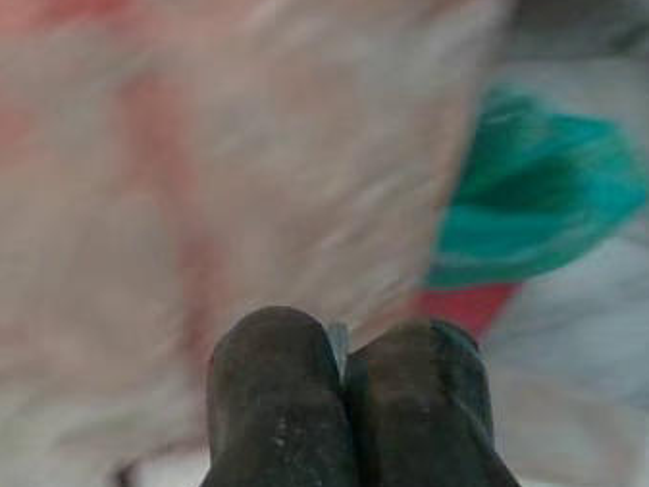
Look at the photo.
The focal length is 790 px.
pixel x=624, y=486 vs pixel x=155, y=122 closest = pixel x=155, y=122
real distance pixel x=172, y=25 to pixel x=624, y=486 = 30.7 inches
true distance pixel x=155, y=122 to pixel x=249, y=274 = 5.0 inches
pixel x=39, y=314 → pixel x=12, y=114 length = 5.5 inches
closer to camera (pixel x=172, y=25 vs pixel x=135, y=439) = pixel x=172, y=25
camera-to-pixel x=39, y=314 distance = 17.1 inches
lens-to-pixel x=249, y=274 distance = 18.0 inches
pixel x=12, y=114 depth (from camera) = 13.3 inches
